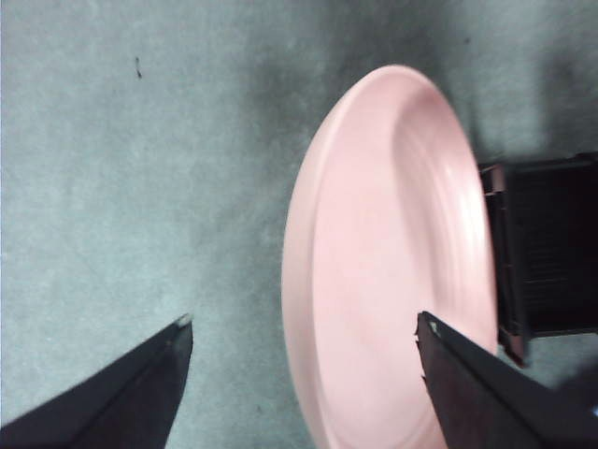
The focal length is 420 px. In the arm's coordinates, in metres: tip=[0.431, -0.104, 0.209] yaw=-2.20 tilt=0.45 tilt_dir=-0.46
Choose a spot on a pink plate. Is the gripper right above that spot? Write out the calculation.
Pink plate: pixel (387, 238)
Spot straight below the gripper: (313, 319)
Gap right in the image ≈ 0.036 m
Gap up in the image ≈ 0.031 m
Image right, in the arm's axes = (cos(yaw), sin(yaw)) = (cos(-2.20), sin(-2.20)) = (-0.589, -0.808)
Image up, in the arm's axes = (-sin(yaw), cos(yaw)) = (0.808, -0.589)
Move = gap right · image right + gap up · image up = 0.036 · (-0.589, -0.808) + 0.031 · (0.808, -0.589) = (0.004, -0.047) m
Target = tip + move = (0.431, -0.104) + (0.004, -0.047) = (0.435, -0.151) m
Length of the move = √(0.004² + (-0.047)²) = 0.047 m
Lined up (within 0.02 m)? 0.047 ≥ 0.02, so no
